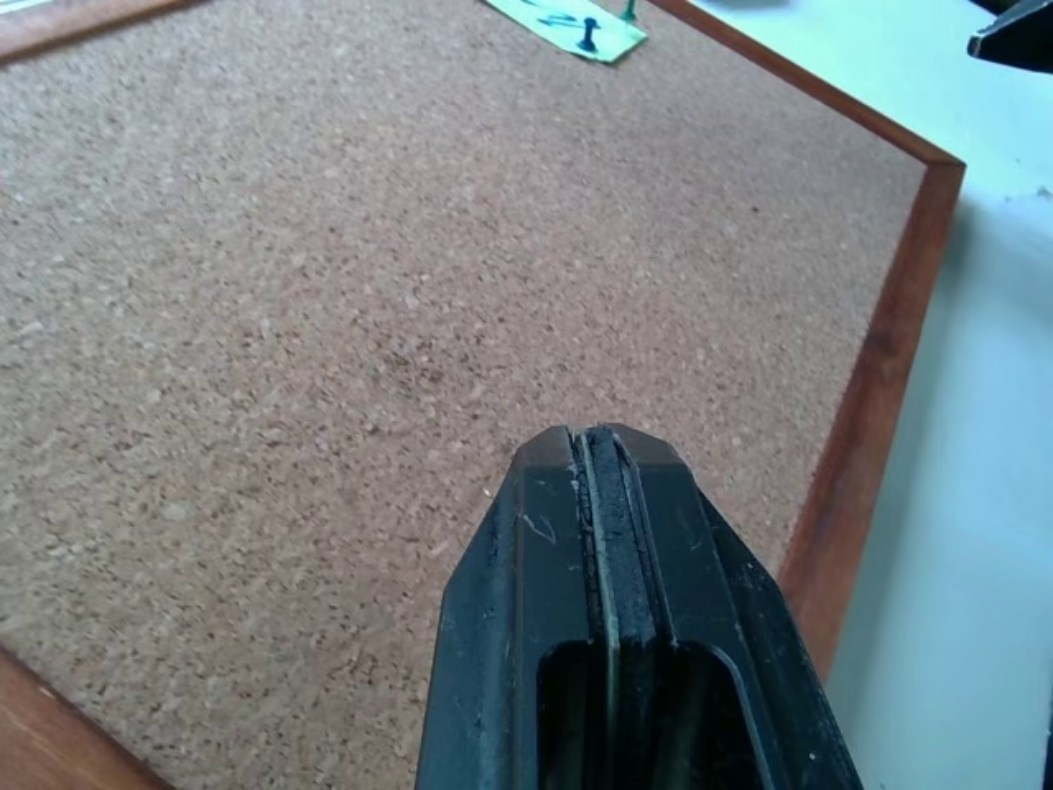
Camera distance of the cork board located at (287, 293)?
About 170 millimeters.
